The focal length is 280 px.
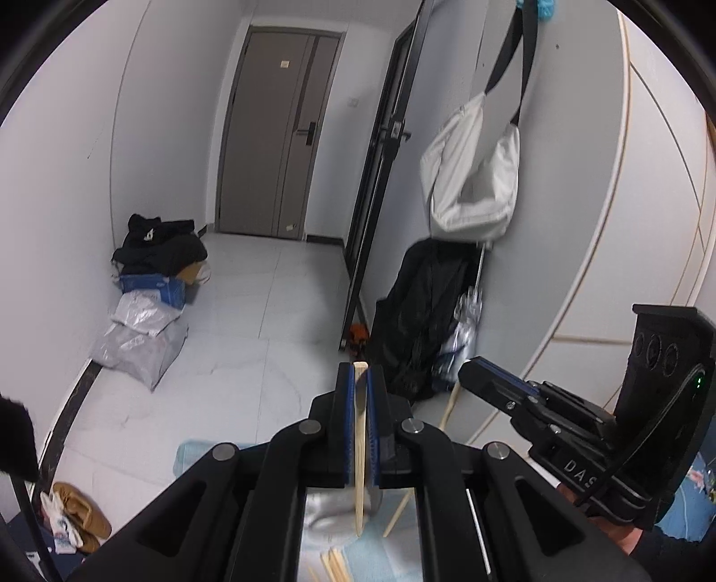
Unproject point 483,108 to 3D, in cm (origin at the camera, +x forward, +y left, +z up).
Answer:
(40.3, -25.1, 39.5)

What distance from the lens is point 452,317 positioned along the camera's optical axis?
553 millimetres

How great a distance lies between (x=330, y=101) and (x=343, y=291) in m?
1.622

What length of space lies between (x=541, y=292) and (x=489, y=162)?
10.43 inches

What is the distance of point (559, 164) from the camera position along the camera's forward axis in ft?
1.065

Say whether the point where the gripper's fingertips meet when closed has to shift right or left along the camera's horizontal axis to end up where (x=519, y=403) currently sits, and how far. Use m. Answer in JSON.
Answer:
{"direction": "right", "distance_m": 0.090}

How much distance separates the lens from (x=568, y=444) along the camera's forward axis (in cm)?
8.6

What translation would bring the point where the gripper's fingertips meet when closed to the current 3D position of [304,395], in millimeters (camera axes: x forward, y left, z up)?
(904, 207, -320)

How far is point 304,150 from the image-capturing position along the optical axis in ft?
6.781

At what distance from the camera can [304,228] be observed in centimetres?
246.3

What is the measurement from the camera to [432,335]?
1.856ft

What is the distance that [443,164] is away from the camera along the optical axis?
1.439ft

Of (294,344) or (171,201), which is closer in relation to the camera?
(294,344)

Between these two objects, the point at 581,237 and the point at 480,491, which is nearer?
the point at 480,491

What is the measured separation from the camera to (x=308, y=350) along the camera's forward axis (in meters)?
1.273

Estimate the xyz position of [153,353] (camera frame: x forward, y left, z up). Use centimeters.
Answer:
(84.7, 79.3, -18.5)

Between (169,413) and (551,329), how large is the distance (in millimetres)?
1134

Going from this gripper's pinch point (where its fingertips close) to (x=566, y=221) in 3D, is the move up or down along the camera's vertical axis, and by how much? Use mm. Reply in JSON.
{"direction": "up", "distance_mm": 169}

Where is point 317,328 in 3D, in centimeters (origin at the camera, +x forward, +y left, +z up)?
(142.9, 20.8, -12.0)

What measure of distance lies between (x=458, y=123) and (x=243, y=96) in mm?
2251

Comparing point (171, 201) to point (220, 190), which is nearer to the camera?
point (171, 201)

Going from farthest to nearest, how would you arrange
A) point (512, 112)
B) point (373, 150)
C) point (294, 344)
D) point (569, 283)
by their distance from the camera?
1. point (373, 150)
2. point (294, 344)
3. point (512, 112)
4. point (569, 283)

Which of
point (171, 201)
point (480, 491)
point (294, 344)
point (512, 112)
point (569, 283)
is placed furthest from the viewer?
point (171, 201)

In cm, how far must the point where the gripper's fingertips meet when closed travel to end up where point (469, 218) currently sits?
40.9

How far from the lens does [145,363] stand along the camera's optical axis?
79.8 cm

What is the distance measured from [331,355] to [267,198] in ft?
5.542

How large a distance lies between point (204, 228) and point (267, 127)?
1068 millimetres
